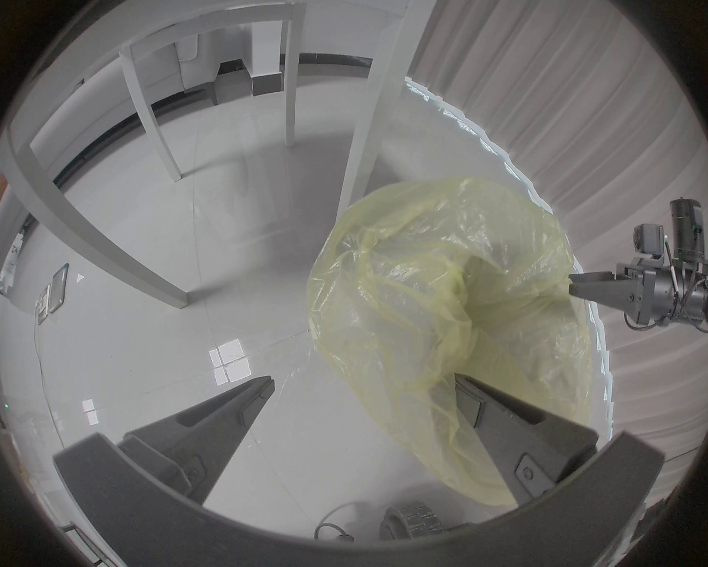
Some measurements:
1. In this picture, how far from the camera is the point at (216, 289)? A rough figure will do. Write numbers in words.
thirty centimetres
2. Which object has the greater depth, the point at (243, 308) or the point at (417, 156)?
the point at (417, 156)
3. How far does the point at (268, 347) lie from the point of view of this shot? A rough figure will do. Write numbers in words.
twenty-nine centimetres
4. how far away is the point at (185, 221) from the camera in this shot
A rough figure will do. Write numbers in words.
thirty-three centimetres
5. How far off is the point at (229, 234) from whoever took this picture? A rough figure will do. Write numbers in words.
thirty-four centimetres
6. At what distance from the camera does the point at (335, 402) appear? A rough figure will do. Write numbers in words.
twenty-eight centimetres
7. I need the actual distance from the point at (229, 234) to the point at (268, 347), not the on-screen one. A rough figure will do. Write numbers in words.
twenty-four centimetres
